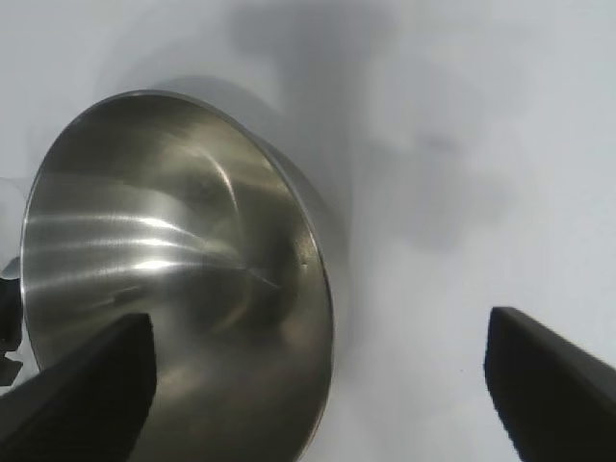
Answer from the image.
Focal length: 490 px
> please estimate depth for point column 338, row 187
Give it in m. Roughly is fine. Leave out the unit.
0.28
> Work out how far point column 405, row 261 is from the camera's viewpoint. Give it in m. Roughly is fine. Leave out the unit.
0.27
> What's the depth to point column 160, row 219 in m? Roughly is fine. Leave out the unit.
0.31
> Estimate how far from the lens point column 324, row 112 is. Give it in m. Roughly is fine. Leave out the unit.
0.28
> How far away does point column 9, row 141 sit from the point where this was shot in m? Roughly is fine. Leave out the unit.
0.39
